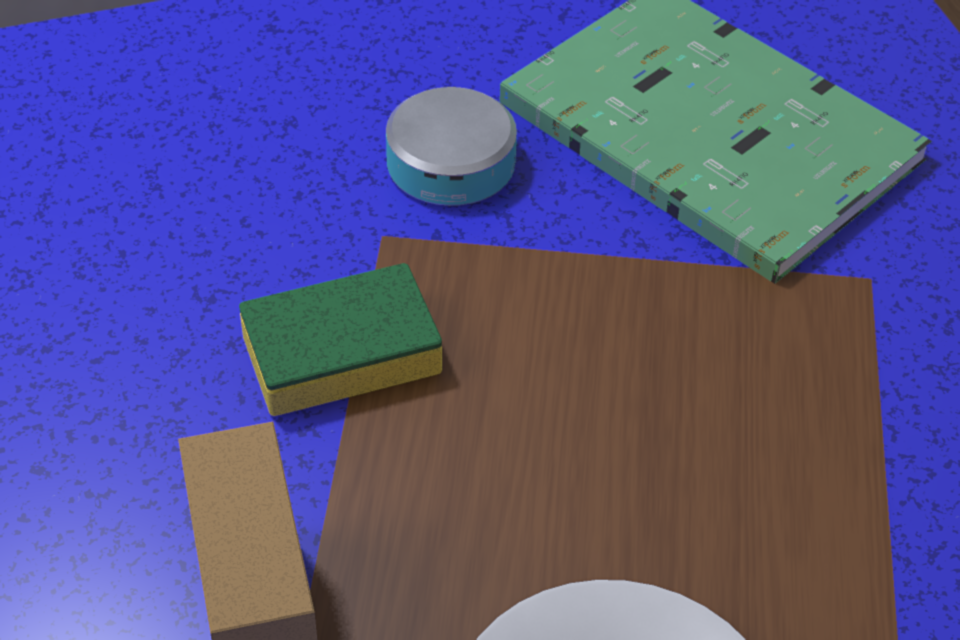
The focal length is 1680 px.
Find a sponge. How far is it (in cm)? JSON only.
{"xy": [340, 338], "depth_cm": 96.8}
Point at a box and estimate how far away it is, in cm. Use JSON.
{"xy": [246, 536], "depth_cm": 79.7}
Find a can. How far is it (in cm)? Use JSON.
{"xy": [451, 146], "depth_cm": 107.4}
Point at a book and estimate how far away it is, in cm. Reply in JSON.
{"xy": [716, 129], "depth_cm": 111.5}
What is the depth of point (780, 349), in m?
1.009
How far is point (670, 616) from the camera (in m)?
0.866
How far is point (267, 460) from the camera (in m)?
0.828
